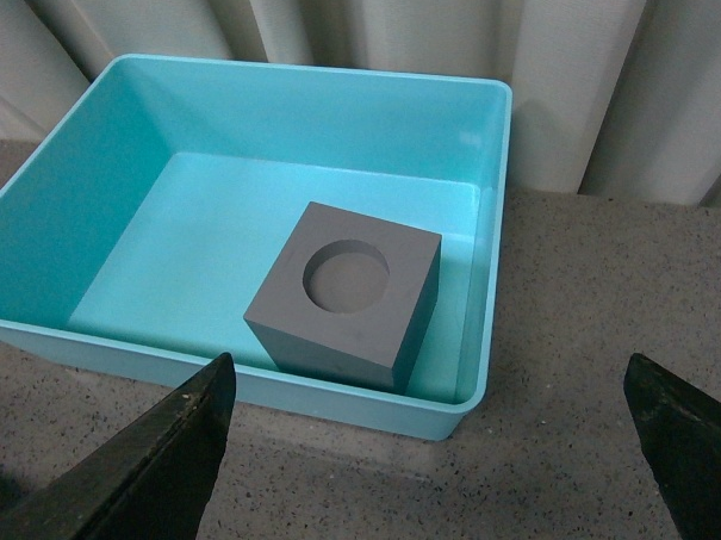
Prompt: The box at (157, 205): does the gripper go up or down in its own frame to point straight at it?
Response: down

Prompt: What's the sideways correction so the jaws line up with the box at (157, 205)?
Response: 0.212 metres left

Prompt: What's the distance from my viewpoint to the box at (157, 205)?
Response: 0.427 metres

